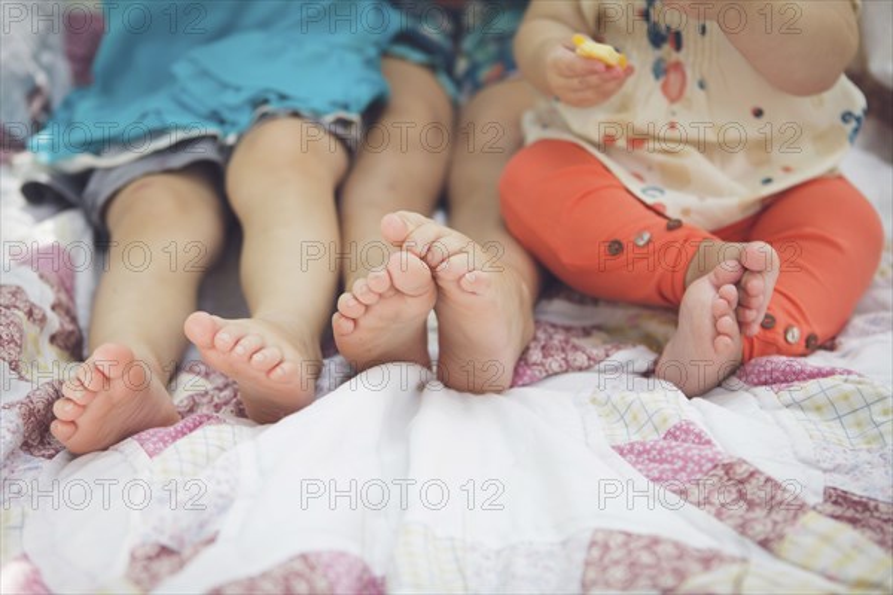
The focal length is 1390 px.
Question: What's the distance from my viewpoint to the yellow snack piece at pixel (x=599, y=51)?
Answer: ~102.0cm

